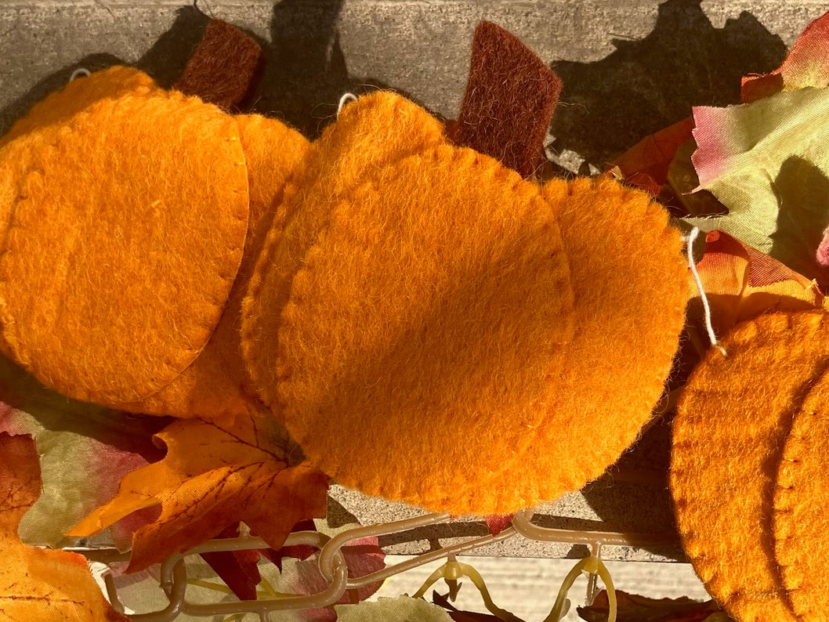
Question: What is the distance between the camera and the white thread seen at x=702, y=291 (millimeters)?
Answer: About 410 millimeters from the camera.

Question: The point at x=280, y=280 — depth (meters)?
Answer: Depth: 0.409 meters.

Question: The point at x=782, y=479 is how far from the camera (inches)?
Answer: Depth: 15.8 inches.

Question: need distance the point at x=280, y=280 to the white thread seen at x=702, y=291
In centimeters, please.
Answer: Around 11.8 centimeters, point to point.

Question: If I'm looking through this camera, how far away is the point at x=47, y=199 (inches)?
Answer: It's about 16.9 inches away.

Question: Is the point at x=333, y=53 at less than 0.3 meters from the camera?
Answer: No

